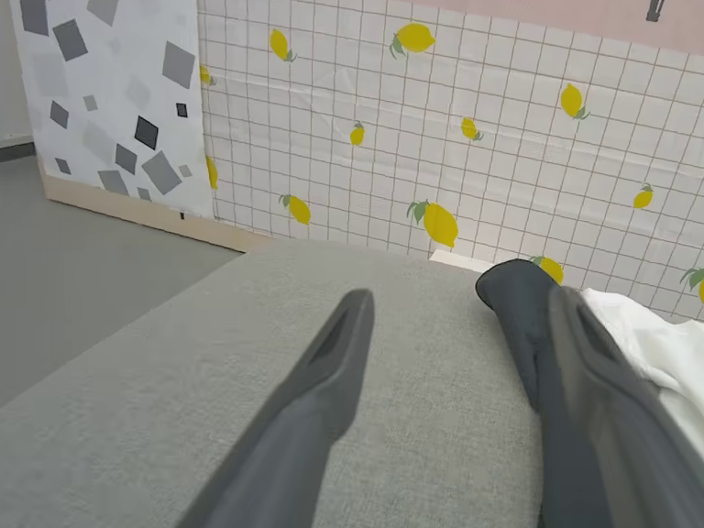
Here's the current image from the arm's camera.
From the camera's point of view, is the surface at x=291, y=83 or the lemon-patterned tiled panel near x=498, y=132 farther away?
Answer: The surface at x=291, y=83.
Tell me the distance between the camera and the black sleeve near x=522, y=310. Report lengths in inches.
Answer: Roughly 12.4 in.
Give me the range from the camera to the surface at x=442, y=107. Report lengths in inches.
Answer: Roughly 34.0 in.
